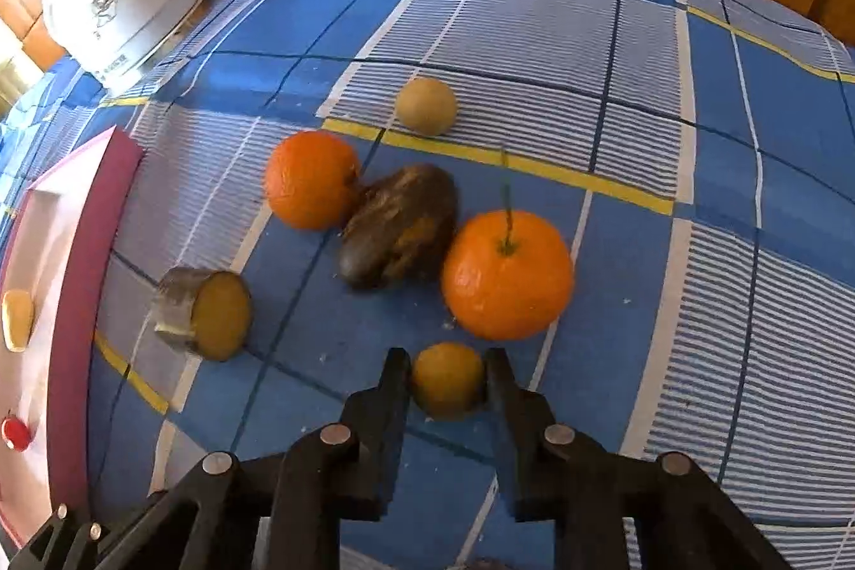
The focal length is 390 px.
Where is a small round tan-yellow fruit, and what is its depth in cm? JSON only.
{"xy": [447, 379], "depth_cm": 10.8}
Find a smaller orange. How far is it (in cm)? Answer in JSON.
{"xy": [312, 179], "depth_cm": 13.1}
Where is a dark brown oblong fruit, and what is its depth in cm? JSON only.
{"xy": [400, 225], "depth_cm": 11.5}
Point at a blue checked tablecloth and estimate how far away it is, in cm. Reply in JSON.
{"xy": [740, 256], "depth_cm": 12.3}
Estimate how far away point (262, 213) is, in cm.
16.6
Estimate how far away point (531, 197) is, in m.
0.148
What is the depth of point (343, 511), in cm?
6.4
